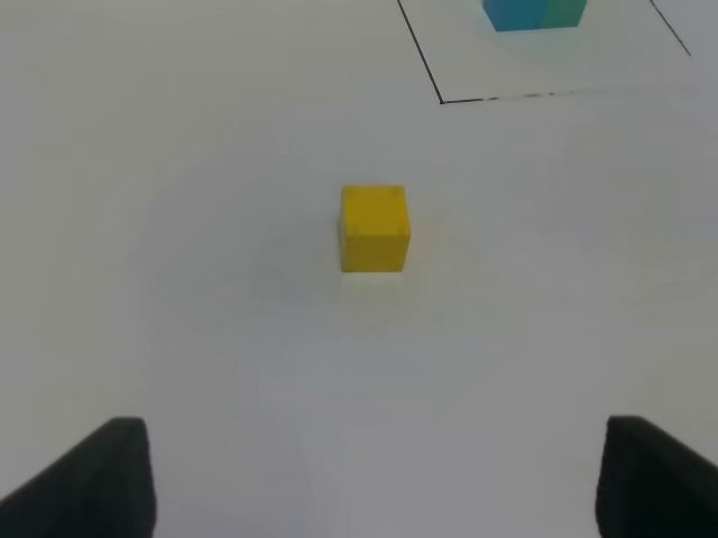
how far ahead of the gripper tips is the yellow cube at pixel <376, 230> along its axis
11.3 in.

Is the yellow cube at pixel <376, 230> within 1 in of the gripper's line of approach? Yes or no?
No.

